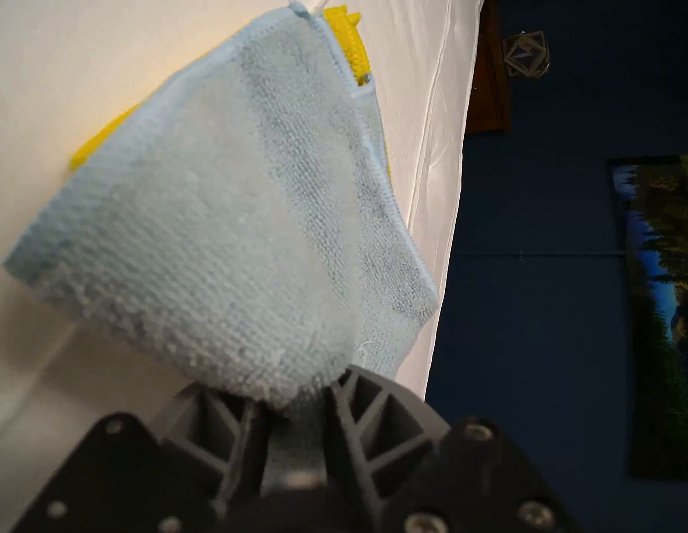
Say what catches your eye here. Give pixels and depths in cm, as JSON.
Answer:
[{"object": "pale blue towel", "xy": [218, 215], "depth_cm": 8.4}]

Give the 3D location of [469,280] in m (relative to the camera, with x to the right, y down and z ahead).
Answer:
(0.476, 0.052, 1.373)

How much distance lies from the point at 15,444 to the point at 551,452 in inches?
46.10

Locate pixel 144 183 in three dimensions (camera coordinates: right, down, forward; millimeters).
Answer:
(-42, -18, 70)

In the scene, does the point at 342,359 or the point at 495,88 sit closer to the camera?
the point at 342,359

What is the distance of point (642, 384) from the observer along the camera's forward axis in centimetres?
90.4

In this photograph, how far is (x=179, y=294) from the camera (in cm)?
7.6

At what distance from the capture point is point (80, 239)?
0.206 ft

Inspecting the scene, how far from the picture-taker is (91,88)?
8.7 centimetres

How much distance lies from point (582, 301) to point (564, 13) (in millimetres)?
1358

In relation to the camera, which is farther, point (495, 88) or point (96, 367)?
point (495, 88)

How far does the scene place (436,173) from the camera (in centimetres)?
50.8

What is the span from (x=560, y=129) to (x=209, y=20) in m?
1.865

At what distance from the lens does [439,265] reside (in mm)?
524

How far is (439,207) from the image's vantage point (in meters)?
0.529

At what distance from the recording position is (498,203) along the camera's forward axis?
152.5 centimetres

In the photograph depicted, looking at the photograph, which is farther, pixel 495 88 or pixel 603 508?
pixel 495 88

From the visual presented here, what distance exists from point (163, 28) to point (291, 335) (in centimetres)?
11.4
